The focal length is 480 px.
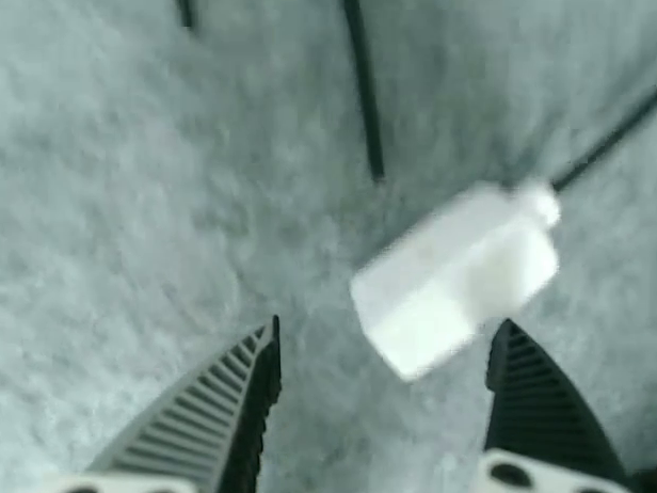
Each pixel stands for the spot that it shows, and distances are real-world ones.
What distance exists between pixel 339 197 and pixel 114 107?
0.213ft

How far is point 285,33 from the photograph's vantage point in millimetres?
120

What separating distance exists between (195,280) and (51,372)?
64 millimetres

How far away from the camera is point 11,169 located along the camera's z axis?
0.442ft

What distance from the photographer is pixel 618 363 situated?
0.166 meters

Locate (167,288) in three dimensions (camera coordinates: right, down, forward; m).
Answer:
(-0.051, 0.013, 0.152)

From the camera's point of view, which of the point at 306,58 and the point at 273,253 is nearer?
the point at 306,58

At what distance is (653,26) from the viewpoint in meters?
0.120

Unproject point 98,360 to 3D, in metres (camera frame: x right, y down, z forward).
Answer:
(-0.078, 0.038, 0.163)

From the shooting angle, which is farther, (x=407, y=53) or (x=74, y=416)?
(x=74, y=416)

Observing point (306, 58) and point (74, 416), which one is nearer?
point (306, 58)

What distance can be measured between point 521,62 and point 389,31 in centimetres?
3.5

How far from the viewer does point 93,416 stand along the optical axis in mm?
173

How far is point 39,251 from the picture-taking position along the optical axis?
146mm

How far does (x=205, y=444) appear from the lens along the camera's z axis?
8.3cm

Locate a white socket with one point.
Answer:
(458, 275)

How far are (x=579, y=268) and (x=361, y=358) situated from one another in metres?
0.075

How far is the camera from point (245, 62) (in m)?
0.123
